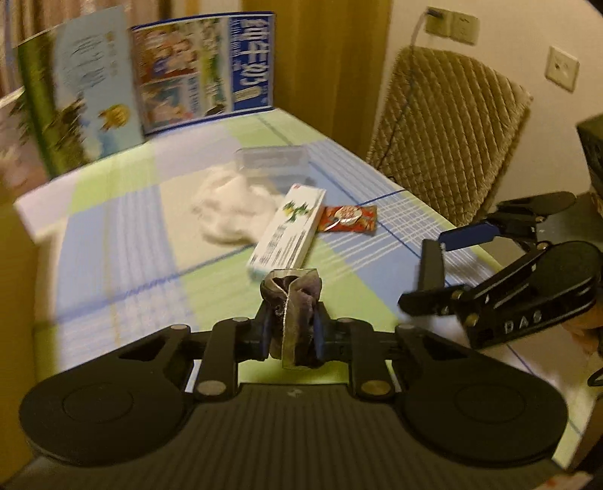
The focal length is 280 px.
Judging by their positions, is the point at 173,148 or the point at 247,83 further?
the point at 247,83

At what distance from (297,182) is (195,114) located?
0.31 meters

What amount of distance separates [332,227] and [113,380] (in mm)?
264

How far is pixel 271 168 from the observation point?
31.2cm

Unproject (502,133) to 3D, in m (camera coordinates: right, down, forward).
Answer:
(0.494, -0.251, 0.498)

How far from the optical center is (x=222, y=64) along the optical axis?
452 millimetres

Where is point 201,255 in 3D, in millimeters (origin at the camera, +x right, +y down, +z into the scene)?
(-93, 16, 268)

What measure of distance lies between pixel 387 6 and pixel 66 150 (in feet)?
3.09

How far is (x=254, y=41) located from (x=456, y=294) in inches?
21.49

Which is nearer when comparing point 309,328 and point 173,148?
point 309,328

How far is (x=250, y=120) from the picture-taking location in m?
0.52

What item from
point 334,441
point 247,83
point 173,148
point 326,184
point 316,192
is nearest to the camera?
point 334,441

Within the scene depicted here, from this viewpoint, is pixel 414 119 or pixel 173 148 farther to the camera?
pixel 414 119

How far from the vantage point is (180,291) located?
0.24 meters

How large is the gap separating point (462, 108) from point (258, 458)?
0.79 meters

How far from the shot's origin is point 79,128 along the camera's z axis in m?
0.35

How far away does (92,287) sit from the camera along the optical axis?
0.741ft

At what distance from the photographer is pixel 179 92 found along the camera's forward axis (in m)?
0.45

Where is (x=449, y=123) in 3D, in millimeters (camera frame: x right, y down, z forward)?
(412, -308, 623)

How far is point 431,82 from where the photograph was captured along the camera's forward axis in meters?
0.62

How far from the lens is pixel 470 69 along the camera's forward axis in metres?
0.51

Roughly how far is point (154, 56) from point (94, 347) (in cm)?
47.0

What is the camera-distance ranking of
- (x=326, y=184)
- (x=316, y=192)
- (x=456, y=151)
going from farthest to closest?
1. (x=456, y=151)
2. (x=326, y=184)
3. (x=316, y=192)
